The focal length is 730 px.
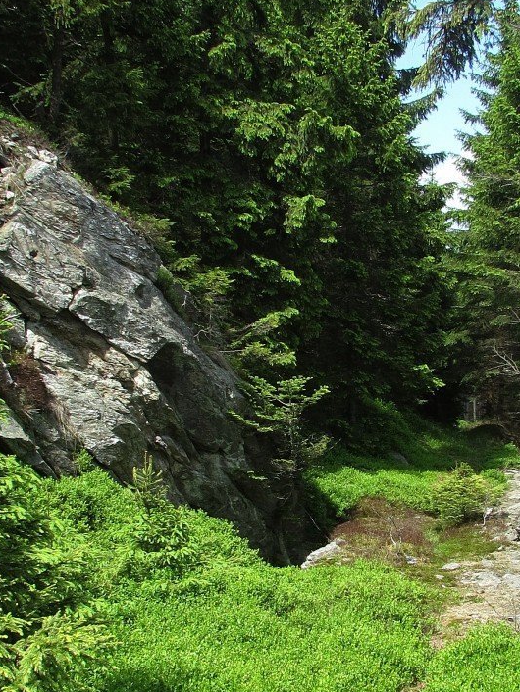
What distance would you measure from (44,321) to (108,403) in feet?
5.51

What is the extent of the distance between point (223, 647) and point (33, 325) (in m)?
6.52

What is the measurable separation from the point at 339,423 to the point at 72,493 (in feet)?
39.2

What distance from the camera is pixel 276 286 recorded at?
18.5 meters

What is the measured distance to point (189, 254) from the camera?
54.9 feet

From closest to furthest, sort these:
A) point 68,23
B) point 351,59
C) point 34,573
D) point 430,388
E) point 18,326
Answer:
1. point 34,573
2. point 18,326
3. point 68,23
4. point 351,59
5. point 430,388

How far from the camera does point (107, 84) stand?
639 inches

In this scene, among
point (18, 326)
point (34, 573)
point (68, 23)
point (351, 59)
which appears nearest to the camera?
point (34, 573)

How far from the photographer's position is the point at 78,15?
15003 millimetres

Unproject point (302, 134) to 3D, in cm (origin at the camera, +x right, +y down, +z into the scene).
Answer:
(109, -501, 1810)

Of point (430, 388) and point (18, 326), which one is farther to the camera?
point (430, 388)

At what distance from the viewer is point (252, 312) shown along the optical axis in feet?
59.4

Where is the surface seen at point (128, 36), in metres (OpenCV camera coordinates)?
(-2.91, -6.89, 17.46)

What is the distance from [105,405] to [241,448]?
354 cm

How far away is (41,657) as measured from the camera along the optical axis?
4771 millimetres

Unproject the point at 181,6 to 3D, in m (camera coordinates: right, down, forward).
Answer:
(-1.75, -7.75, 17.82)

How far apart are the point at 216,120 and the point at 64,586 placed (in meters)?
14.3

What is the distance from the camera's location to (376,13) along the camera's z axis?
27.0 metres

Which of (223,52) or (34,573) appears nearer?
(34,573)

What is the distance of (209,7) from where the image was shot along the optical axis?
18.3m

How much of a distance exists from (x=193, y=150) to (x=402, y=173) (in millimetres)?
7490

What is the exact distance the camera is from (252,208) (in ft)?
58.2
